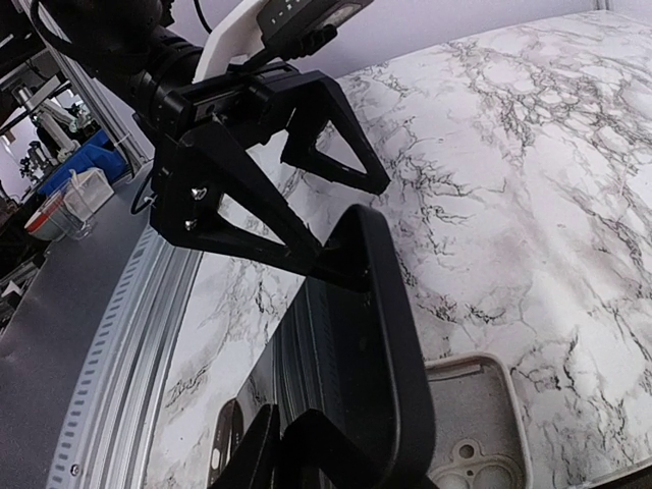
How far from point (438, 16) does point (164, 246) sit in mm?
566

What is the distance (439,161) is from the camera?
0.271 m

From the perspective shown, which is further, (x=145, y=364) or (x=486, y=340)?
(x=145, y=364)

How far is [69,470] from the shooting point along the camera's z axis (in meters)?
0.189

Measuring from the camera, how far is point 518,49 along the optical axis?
1.245ft

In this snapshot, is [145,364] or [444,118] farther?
[444,118]

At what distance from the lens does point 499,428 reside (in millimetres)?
122

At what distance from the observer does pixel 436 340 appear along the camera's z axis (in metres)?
0.167

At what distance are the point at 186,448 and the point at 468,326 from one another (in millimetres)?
174

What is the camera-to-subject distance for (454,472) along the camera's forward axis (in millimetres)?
118

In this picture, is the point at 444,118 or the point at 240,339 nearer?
the point at 240,339

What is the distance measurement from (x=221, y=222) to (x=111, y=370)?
0.652ft

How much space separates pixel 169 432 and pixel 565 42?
0.615 meters

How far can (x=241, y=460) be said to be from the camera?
2.54 inches

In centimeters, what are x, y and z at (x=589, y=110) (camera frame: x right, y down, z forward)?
(24.6, -11.9, 23.6)

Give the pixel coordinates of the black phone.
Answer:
(387,347)

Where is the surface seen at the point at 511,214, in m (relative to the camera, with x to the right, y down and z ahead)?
(0.124, -0.018, 0.202)

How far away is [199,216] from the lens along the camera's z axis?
0.155 meters
